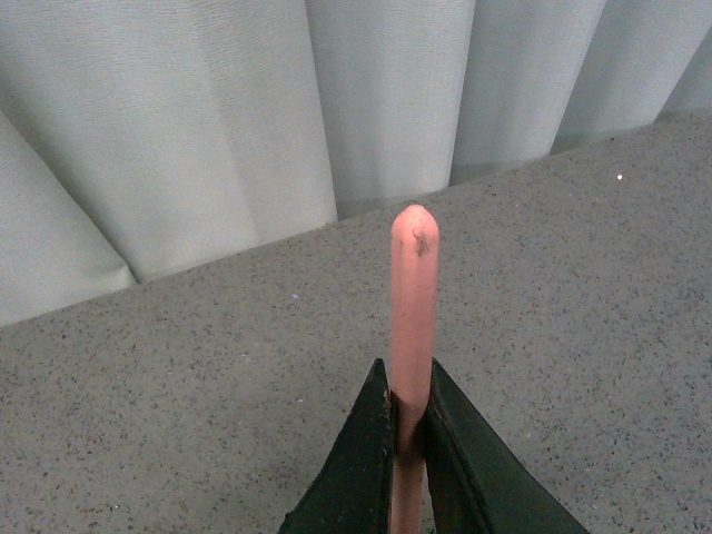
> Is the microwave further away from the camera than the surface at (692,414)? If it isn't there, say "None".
None
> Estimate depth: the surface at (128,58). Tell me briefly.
Along the camera's viewing axis, the surface at (128,58) is 0.230m out.
